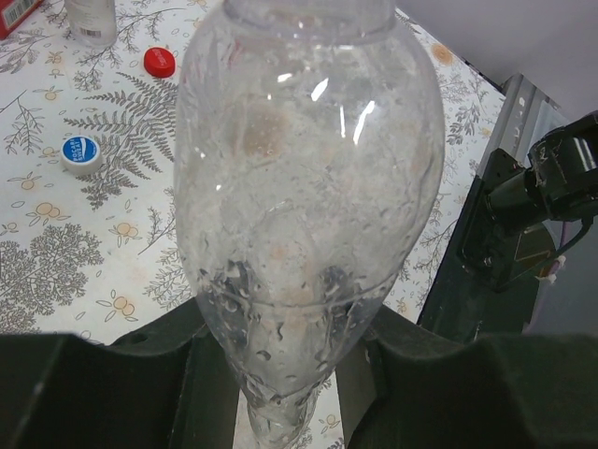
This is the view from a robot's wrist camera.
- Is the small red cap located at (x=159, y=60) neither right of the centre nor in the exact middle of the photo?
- yes
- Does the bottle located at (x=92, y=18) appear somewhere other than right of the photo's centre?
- yes
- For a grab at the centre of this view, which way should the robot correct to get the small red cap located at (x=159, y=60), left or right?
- left
